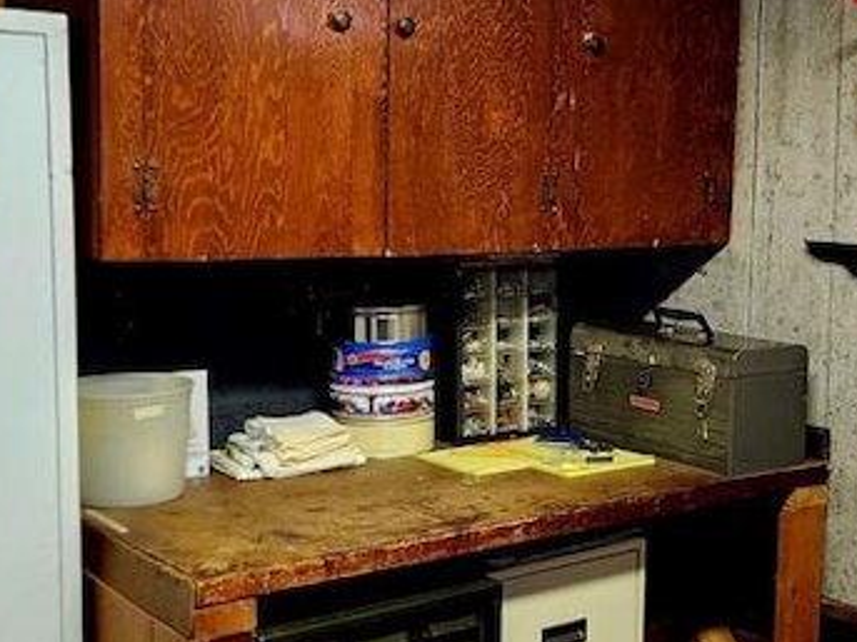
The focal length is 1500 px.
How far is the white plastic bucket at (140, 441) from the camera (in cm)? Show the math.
Edge pixels: (133, 373), (133, 508)
True span: about 23.1 cm
Apparent span = 508 - 373 = 135 px
Depth = focal length * true span / apparent span = 1500 * 23.1 / 135 = 256.7 cm
